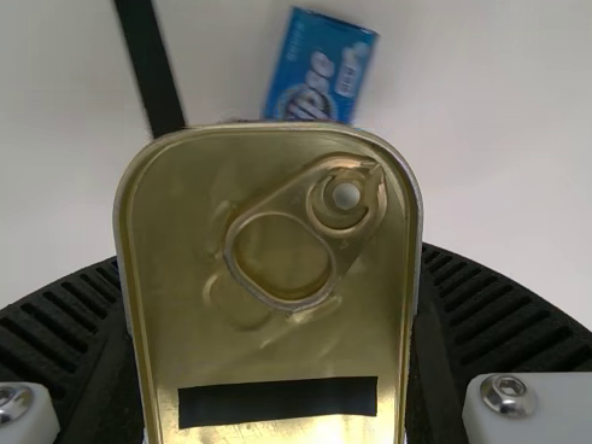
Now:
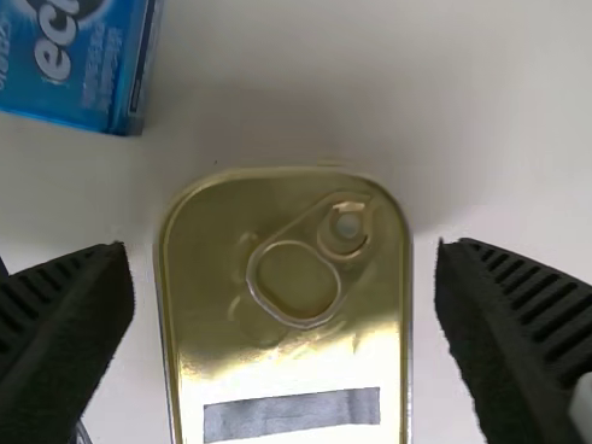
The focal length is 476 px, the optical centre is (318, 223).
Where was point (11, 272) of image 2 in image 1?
hidden
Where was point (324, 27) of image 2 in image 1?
[446, 142]
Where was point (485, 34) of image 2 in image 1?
[549, 152]
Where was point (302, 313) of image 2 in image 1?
moved
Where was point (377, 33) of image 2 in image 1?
[479, 147]
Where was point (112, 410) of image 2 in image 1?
hidden
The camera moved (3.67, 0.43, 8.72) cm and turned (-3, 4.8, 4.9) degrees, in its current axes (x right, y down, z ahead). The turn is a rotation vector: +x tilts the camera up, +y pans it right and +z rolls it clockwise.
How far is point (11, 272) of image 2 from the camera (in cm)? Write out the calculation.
Match in image 1: hidden, so can't triangulate
Depth by eye ≈ 14.8 cm
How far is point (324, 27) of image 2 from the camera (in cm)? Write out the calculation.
Match in image 1: (446, 142)
Lens distortion: small
With the camera's turn undone = (446, 142) rotated by (3, -4.8, -4.9) degrees = (397, 109)
Shift in y = 109 - 27 = 82 px
Pixels from centre = 109 - 223 = -114 px
Depth = (focal length * move down - pixels from centre * move ahead) / shift = (476 * 0.43 - (-114) * 8.72) / 82 = (204.68 - (-994.08)) / 82 = 1198.76 / 82 = 14.6 cm
